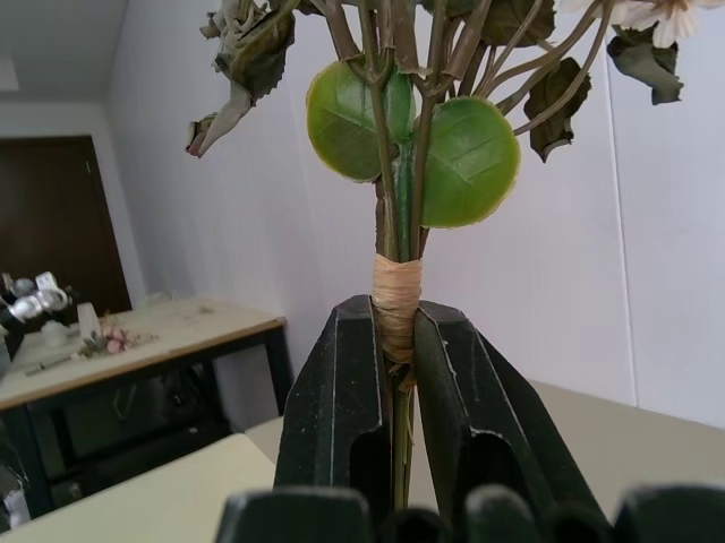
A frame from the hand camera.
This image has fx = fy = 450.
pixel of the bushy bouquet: <399, 148>
